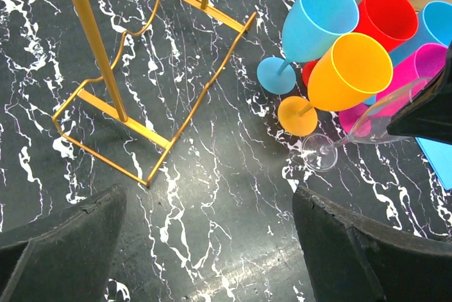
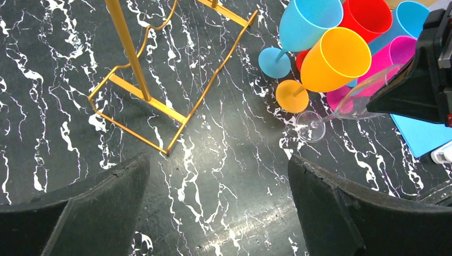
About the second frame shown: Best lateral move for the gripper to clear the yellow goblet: left.
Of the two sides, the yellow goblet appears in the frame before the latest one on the right.
